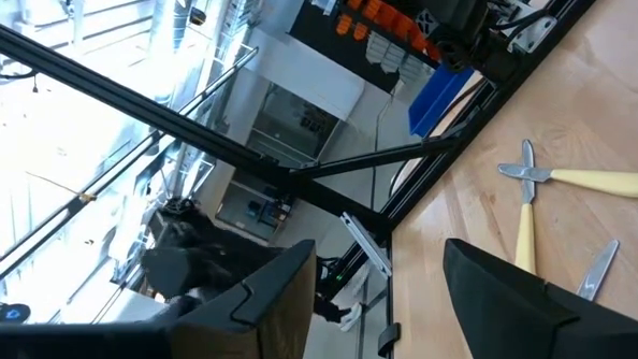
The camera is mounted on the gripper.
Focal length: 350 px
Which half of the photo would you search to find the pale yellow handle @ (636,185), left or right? Right.
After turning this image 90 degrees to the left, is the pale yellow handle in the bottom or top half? Top.
